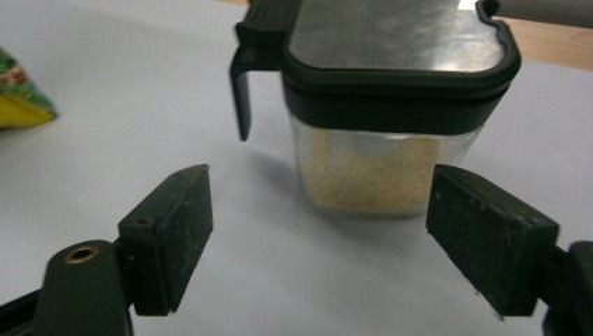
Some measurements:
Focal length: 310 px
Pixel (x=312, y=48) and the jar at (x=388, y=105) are 3.0 cm apart.
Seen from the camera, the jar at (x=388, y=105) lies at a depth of 9.3 cm.
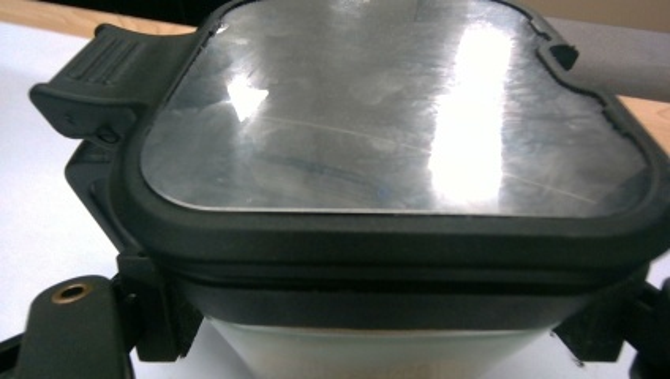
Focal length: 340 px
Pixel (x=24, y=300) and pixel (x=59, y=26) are 29.9 cm apart.
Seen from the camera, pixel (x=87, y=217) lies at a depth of 15.9 cm.
